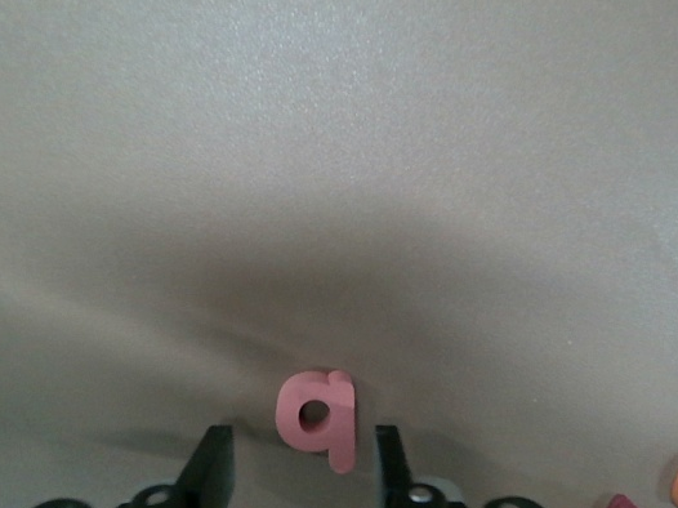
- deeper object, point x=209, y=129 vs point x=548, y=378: point x=548, y=378
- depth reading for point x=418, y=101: 15 cm
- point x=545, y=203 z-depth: 15 cm
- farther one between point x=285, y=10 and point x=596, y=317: point x=596, y=317
